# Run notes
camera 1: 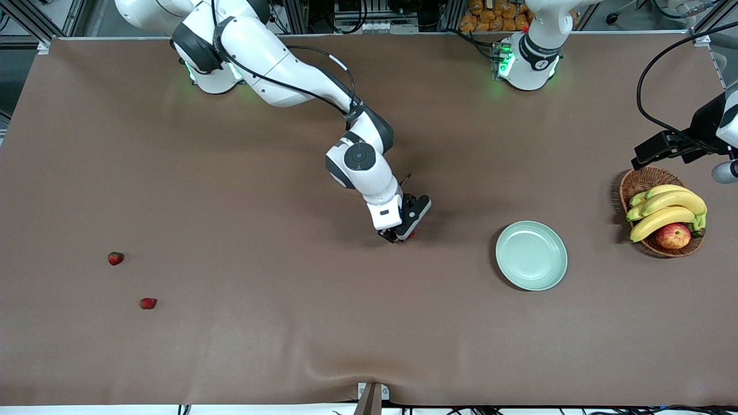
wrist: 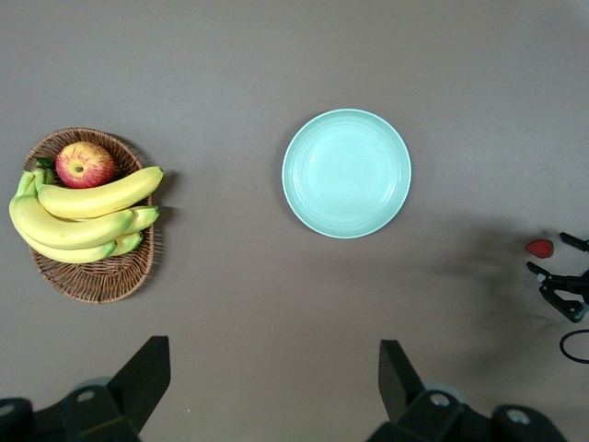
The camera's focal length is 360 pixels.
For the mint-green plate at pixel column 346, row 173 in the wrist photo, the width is 7.9 inches.
